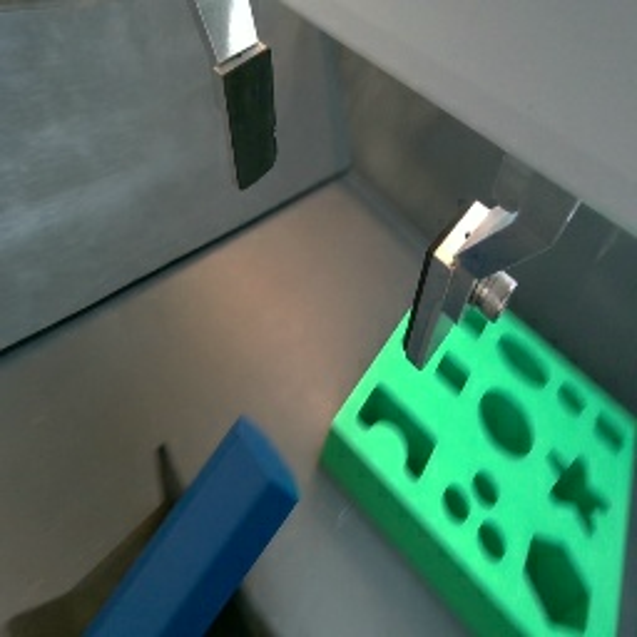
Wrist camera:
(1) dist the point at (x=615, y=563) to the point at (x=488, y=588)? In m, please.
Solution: 0.121 m
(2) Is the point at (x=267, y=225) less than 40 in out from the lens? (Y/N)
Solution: Y
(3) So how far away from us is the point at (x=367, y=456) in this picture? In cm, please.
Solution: 30.6 cm
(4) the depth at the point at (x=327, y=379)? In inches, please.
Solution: 15.6 in
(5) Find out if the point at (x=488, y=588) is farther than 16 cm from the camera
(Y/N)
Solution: Y
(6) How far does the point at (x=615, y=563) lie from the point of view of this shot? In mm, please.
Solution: 308 mm
